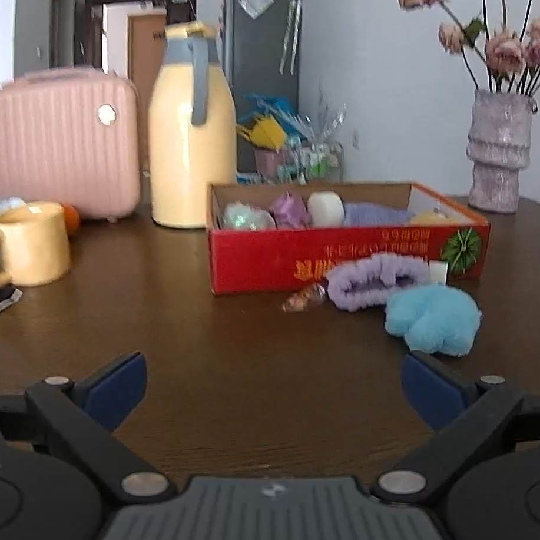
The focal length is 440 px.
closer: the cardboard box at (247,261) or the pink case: cardboard box
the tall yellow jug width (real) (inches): 5
